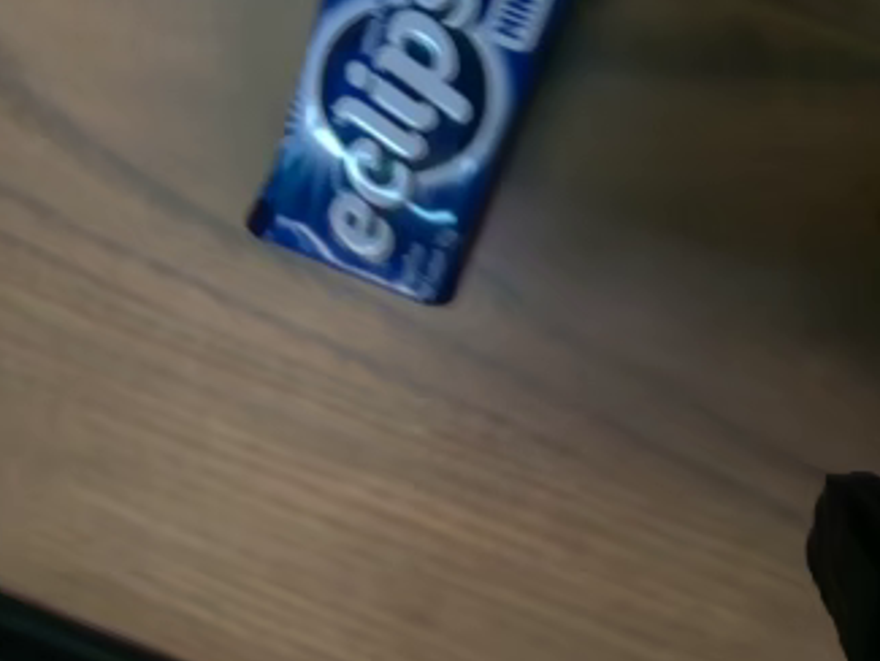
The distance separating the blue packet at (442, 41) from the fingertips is 2.4 in.
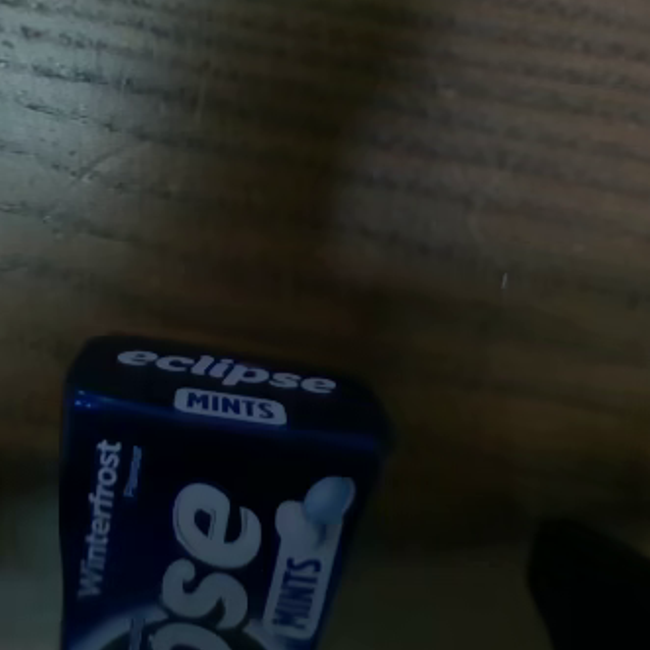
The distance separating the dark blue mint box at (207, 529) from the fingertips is 0.9 in.
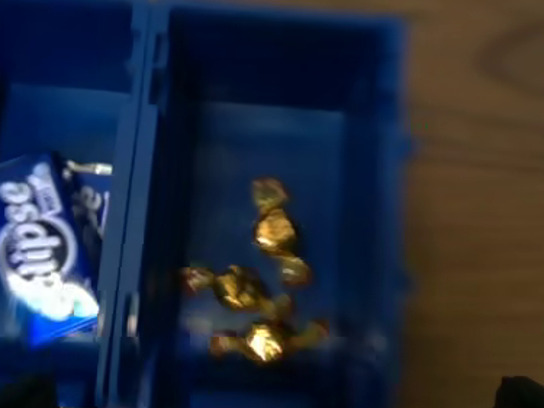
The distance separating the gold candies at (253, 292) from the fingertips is 5.5 in.
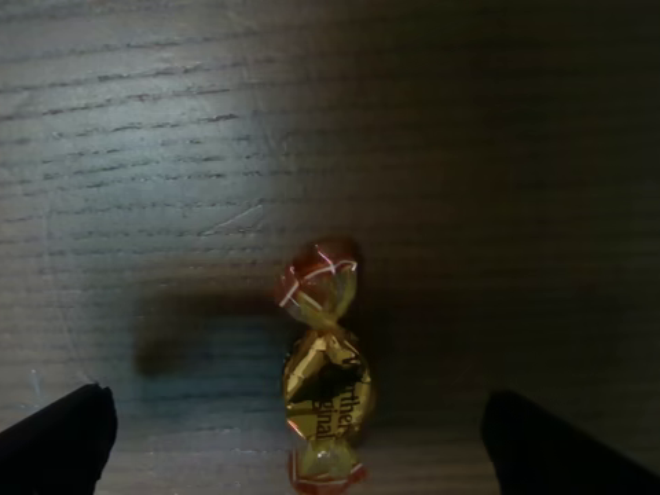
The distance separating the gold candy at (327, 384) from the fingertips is 0.3 in.
